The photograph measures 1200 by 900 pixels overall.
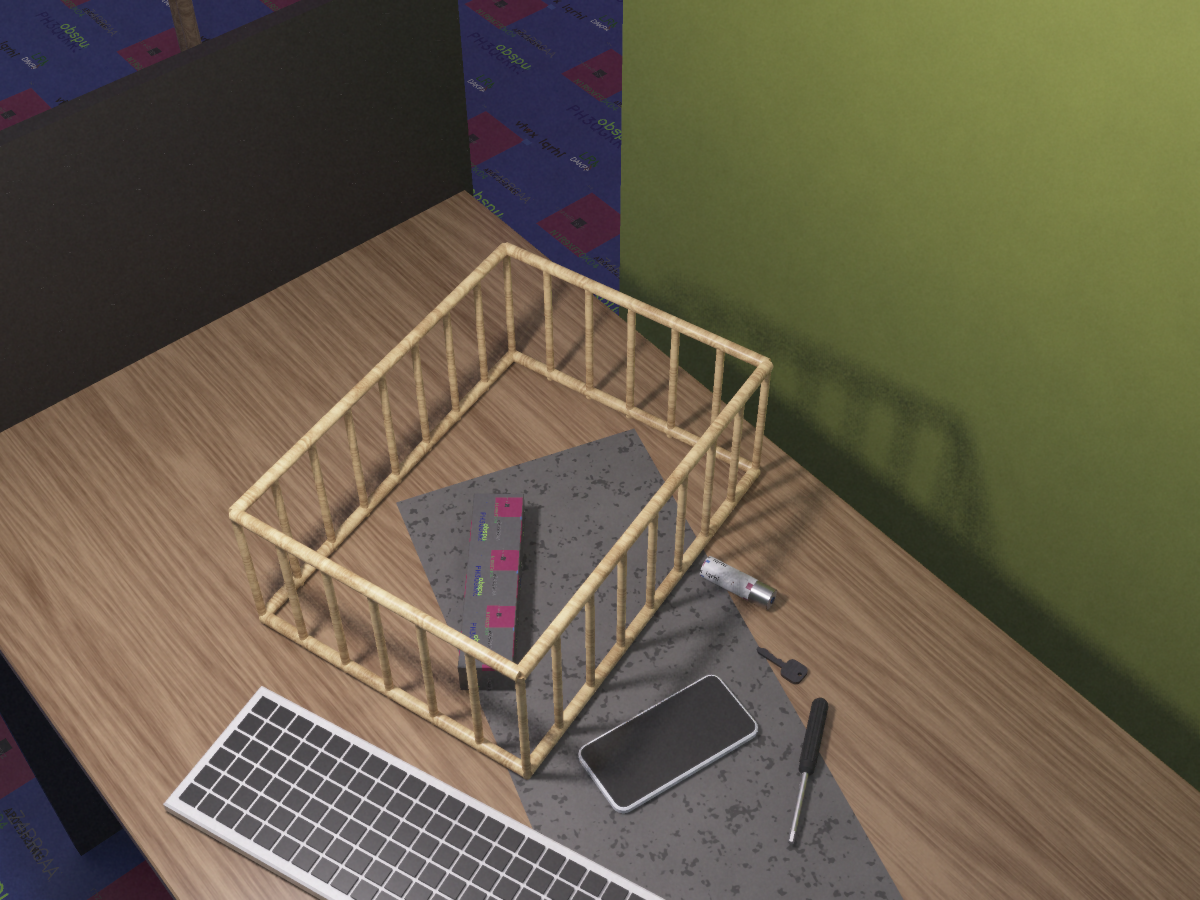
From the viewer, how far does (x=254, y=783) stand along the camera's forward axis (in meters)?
1.27

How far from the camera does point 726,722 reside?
1.31 m

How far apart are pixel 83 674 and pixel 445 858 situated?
378 mm

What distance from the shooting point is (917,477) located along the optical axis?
1820mm

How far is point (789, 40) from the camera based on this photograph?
1.61m

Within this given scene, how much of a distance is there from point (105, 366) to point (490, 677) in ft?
1.83

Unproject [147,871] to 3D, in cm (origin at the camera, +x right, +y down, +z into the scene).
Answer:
(-60.1, 56.0, 205.1)

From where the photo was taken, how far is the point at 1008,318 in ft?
5.12

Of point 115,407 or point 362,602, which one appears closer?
point 362,602

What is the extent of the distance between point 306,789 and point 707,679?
352 mm

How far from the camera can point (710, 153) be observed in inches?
71.61

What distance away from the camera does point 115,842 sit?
2078mm

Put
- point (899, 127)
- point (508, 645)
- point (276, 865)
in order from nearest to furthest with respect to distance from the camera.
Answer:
point (276, 865), point (508, 645), point (899, 127)

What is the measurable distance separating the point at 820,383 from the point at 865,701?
621mm

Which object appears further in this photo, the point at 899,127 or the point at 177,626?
the point at 899,127

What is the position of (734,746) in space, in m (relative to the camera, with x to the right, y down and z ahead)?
(0.113, 0.250, 1.300)

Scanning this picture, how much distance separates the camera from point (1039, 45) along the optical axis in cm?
135.2
